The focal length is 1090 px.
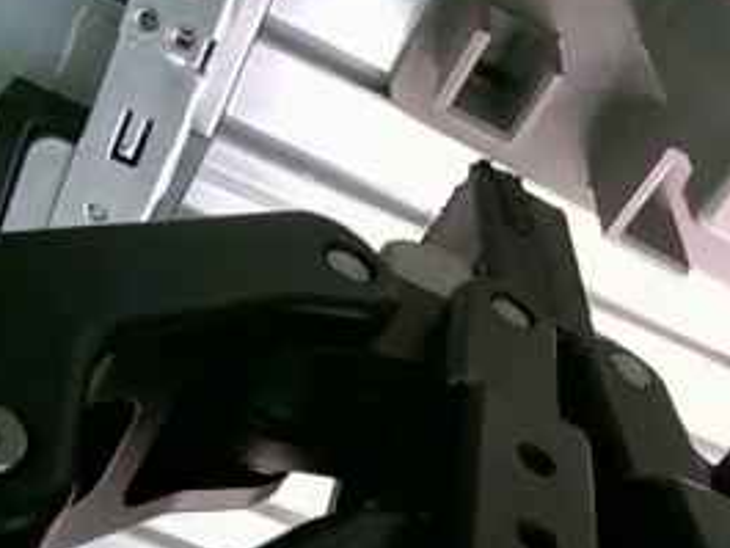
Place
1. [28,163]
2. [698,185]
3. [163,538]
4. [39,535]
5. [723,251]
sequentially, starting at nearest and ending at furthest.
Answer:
1. [39,535]
2. [28,163]
3. [698,185]
4. [723,251]
5. [163,538]

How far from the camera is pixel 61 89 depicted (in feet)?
0.704

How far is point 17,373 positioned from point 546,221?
88 millimetres

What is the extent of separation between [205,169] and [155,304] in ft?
1.005

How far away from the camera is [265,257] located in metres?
0.110

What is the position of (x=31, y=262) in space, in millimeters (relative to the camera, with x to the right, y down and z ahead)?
(-28, -1, 94)

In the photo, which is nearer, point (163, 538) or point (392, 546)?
point (392, 546)

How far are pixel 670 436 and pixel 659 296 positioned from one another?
11.98 inches

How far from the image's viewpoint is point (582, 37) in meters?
0.356

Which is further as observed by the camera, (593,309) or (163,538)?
(163,538)

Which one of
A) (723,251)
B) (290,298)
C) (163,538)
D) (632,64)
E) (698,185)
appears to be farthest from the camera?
(163,538)

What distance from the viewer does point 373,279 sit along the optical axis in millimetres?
116

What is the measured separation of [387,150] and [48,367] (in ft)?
1.014

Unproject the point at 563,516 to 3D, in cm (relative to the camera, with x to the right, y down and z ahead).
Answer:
(1.6, 1.9, 8.6)

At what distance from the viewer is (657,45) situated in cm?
34.0

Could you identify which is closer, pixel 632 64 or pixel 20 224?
pixel 20 224

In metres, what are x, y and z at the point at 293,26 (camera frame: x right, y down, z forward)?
(-0.024, -0.083, 0.368)

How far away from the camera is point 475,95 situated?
1.120ft

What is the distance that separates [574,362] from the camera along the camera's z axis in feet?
0.408

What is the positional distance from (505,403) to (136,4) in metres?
0.123

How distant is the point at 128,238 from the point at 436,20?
27.2 centimetres

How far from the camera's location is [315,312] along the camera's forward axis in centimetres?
10.7

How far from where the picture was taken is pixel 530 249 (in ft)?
0.468
